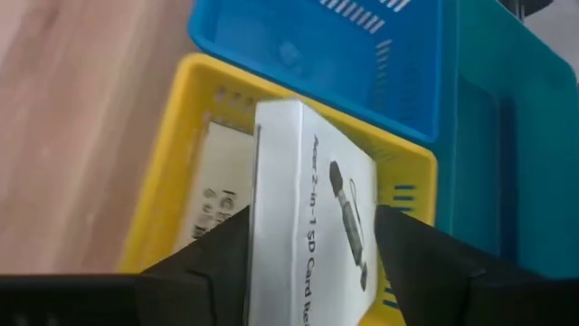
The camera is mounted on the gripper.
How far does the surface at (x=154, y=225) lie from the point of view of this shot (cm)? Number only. 10.8
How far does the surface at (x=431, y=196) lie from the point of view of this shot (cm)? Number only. 17.3
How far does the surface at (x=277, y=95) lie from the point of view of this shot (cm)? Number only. 13.4
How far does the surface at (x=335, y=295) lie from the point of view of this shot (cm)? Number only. 10.3
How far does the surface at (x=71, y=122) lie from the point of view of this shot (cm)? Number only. 14.2
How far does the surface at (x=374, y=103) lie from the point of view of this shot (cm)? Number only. 22.5
